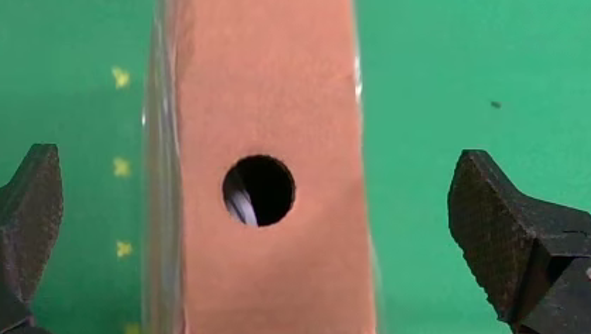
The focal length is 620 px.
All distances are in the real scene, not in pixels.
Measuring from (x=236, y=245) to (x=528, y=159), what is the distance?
0.339 metres

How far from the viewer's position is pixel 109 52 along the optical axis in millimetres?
394

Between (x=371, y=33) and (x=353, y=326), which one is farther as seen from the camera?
(x=371, y=33)

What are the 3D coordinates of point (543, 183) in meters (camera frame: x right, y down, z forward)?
(0.170, 0.011, 0.450)

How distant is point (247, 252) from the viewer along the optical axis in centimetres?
16.1

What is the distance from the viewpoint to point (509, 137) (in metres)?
0.448

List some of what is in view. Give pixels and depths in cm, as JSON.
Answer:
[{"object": "box", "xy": [260, 68], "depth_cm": 16.7}]

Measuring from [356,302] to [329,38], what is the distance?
0.235ft

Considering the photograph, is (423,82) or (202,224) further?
(423,82)

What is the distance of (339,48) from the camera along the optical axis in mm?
173

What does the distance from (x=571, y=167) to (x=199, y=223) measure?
368mm

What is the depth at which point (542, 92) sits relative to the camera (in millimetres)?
456

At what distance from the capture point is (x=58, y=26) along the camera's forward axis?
388 mm

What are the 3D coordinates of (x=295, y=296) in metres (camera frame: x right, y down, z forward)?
(-0.001, 0.033, 0.163)

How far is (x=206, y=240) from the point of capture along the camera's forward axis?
0.159 metres

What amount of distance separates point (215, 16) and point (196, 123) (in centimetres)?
3.1

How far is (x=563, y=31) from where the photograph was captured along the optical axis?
1.524 feet
